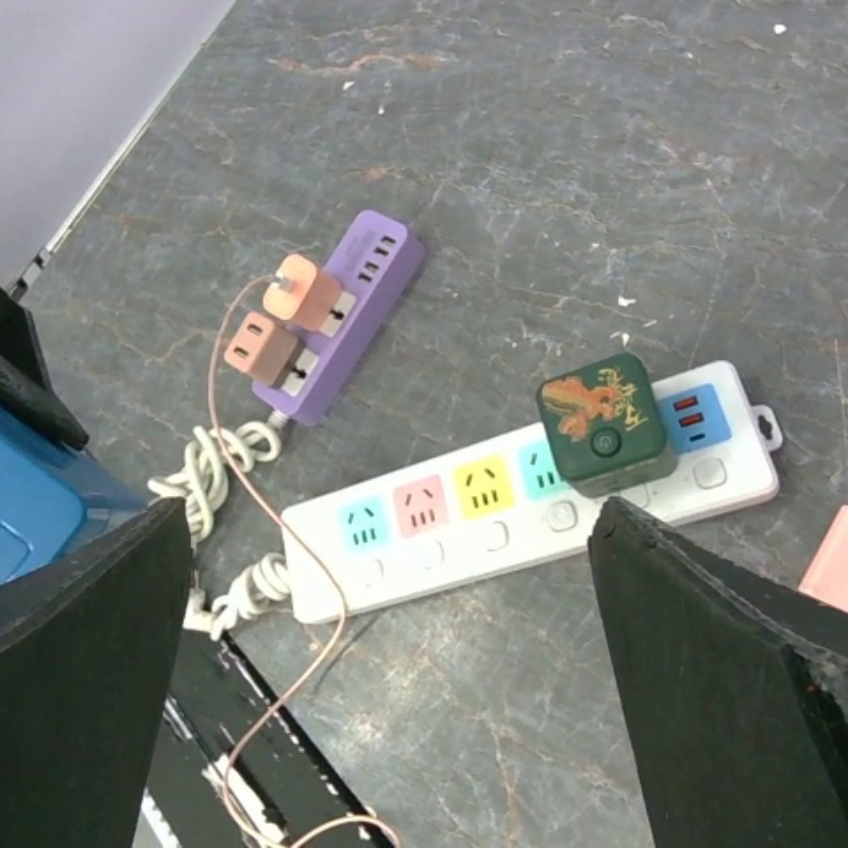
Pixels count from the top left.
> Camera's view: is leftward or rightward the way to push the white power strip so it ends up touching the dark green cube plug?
Rightward.
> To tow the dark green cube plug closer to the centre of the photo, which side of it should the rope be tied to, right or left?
Left.
